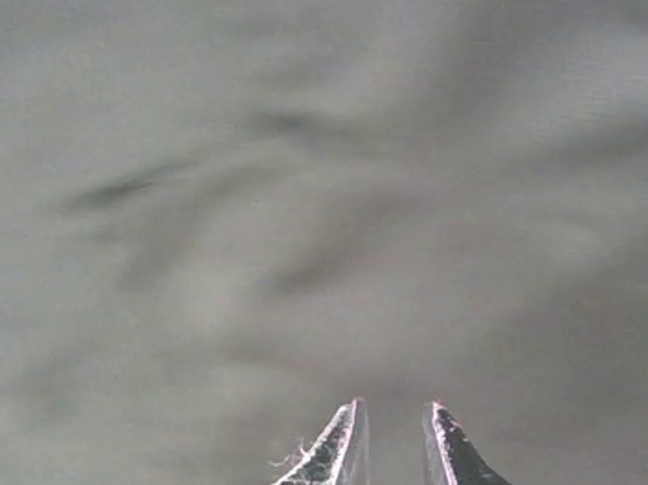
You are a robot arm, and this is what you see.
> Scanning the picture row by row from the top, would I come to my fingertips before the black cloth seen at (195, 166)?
no
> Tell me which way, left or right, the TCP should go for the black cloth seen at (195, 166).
left
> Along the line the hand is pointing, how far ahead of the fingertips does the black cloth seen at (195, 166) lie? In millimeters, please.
80
